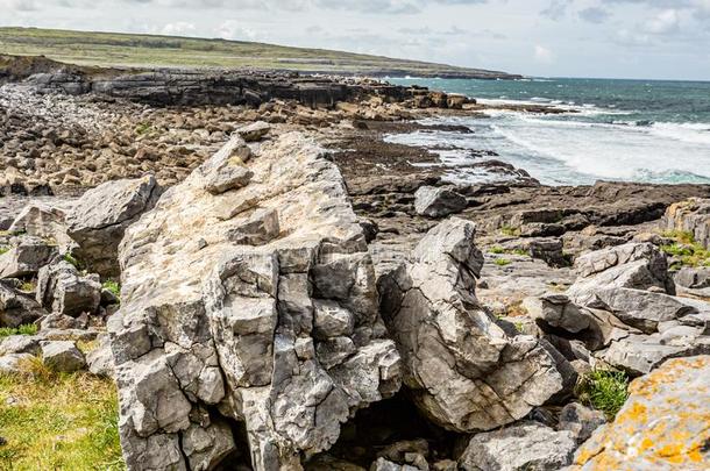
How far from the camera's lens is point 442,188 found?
35938 mm

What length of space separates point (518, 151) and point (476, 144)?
16.6ft

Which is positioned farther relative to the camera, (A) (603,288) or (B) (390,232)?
(B) (390,232)

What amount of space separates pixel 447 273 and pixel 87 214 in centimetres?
1236

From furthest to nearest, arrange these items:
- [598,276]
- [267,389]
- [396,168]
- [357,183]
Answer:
[396,168]
[357,183]
[598,276]
[267,389]

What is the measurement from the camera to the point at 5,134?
48.2 metres

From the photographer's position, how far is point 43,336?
1374 cm

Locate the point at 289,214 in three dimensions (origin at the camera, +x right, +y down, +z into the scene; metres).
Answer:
(-1.08, -0.34, 10.91)

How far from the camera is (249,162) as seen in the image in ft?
44.9

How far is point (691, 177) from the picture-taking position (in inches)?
1956

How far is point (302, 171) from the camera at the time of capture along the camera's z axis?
39.6ft

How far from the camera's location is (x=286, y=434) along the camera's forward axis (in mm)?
7355

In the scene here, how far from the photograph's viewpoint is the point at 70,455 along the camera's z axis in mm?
9438

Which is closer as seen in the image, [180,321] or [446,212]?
[180,321]

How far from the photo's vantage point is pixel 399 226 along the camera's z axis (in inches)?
1297

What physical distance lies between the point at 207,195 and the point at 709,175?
160ft

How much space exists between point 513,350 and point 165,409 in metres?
4.38

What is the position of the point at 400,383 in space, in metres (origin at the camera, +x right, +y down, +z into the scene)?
(0.58, 1.87, 8.40)

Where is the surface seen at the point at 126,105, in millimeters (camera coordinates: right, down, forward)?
(-26761, -15253, 77562)

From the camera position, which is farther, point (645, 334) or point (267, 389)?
point (645, 334)

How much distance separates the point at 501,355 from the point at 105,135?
50448 millimetres

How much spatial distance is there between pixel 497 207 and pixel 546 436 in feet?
94.5

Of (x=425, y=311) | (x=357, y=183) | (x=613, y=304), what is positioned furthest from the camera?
(x=357, y=183)
